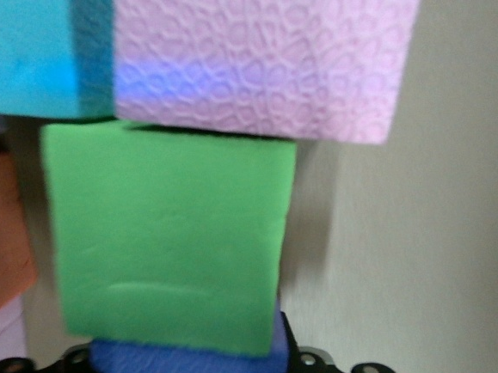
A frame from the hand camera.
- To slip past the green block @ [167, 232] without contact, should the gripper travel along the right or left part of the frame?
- Right
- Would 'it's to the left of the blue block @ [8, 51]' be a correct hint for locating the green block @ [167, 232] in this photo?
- No
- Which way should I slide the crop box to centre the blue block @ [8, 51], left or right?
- Left
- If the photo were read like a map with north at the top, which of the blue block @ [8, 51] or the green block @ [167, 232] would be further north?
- The blue block
